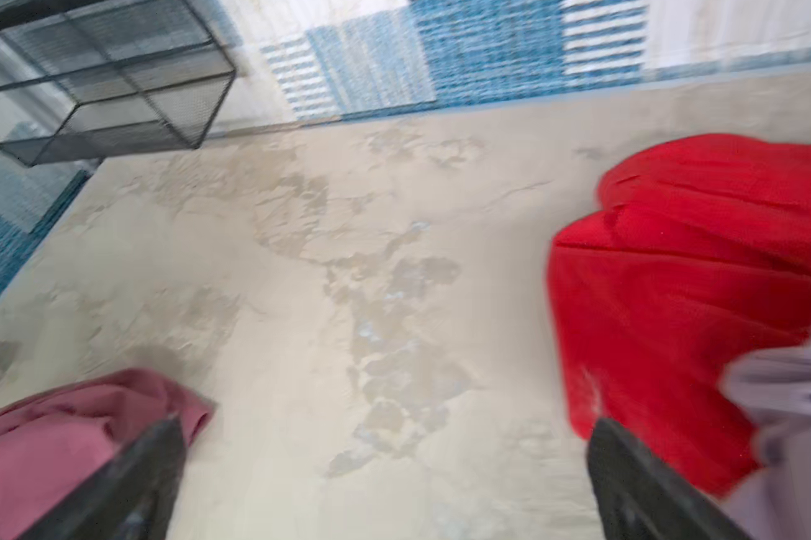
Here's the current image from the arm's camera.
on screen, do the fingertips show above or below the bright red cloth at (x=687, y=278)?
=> Below.
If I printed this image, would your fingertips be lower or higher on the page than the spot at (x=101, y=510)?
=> Higher.
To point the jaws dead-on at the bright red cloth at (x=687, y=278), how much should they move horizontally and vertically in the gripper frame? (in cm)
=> 16.0 centimetres right, then 4.1 centimetres down.
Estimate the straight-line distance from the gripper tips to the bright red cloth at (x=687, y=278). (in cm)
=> ~20.2 centimetres.
